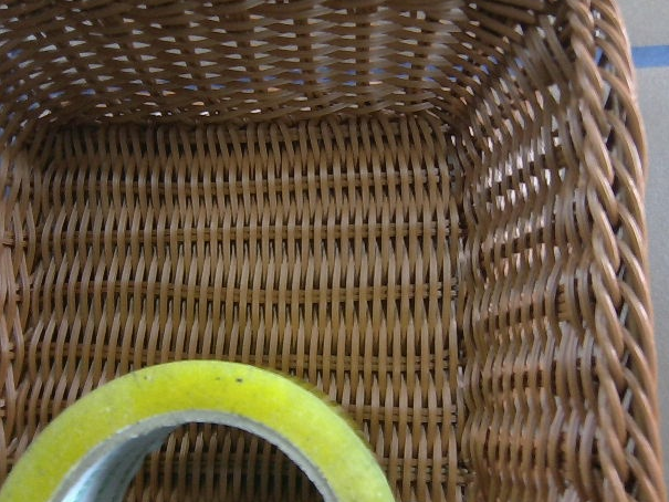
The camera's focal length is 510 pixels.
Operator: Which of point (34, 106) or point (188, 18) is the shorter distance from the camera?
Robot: point (188, 18)
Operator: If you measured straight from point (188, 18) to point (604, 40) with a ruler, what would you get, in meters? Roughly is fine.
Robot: 0.13
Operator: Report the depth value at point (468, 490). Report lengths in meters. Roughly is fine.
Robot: 0.18
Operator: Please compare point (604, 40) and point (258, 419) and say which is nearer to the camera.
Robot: point (258, 419)
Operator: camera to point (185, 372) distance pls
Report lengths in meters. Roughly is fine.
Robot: 0.13
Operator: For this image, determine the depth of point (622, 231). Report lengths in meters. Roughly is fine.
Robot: 0.14
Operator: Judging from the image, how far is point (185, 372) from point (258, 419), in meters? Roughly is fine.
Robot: 0.02
